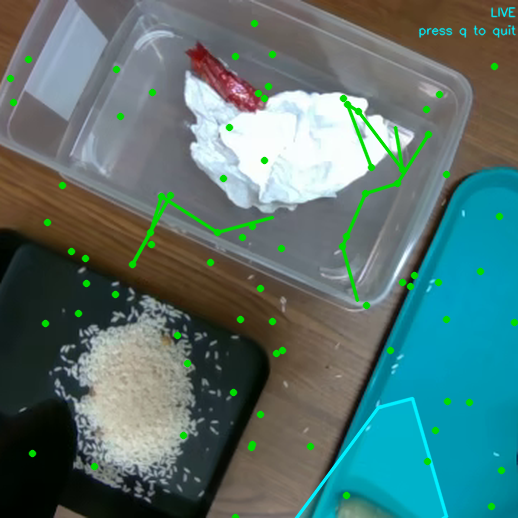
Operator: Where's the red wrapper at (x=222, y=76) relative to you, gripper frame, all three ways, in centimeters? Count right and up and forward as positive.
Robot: -6.6, 3.7, 35.4
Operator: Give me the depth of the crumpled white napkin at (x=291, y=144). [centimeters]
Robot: 39.0
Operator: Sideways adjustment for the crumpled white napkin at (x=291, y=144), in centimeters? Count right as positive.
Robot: -0.7
